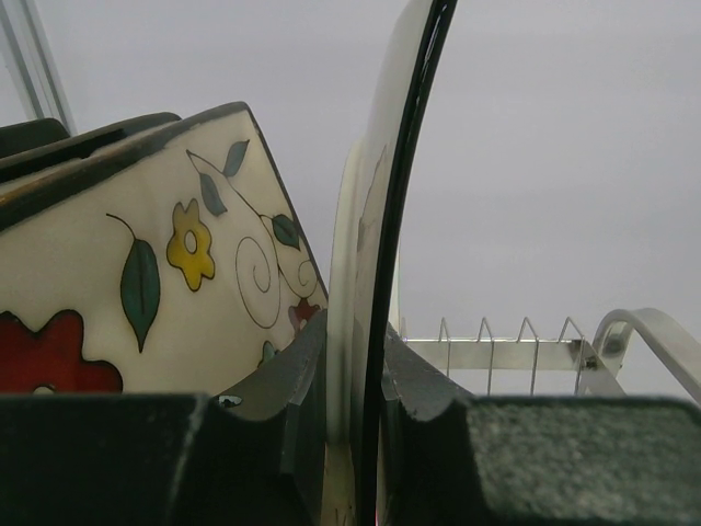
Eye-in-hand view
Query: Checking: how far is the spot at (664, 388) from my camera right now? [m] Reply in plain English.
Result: That's 0.603 metres.
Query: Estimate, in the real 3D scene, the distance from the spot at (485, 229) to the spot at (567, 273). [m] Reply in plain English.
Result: Just about 0.122 metres.
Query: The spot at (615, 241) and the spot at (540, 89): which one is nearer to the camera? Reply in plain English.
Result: Going with the spot at (540, 89).
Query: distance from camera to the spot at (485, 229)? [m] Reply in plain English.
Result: Maybe 0.508 metres.
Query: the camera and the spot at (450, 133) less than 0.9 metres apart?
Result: yep
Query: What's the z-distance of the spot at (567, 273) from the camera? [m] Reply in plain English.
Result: I'd estimate 0.528 metres.
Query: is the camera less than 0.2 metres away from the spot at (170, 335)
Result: yep
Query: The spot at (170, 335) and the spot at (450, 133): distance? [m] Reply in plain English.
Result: roughly 0.398 metres
